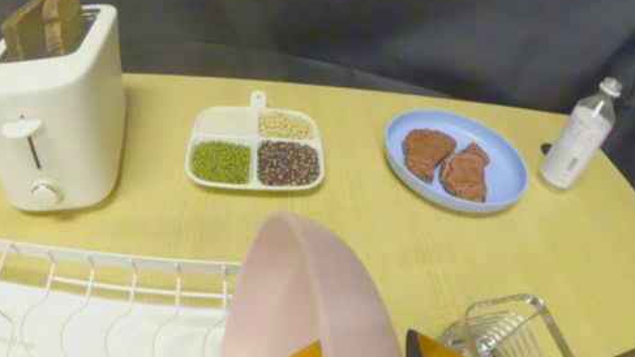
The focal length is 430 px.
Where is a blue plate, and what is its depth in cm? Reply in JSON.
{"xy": [507, 173], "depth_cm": 59.9}
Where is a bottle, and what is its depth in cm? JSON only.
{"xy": [588, 124], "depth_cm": 55.0}
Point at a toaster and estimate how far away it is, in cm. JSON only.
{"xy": [50, 104], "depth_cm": 26.6}
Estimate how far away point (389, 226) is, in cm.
47.5
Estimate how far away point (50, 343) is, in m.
0.239
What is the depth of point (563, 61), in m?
0.872
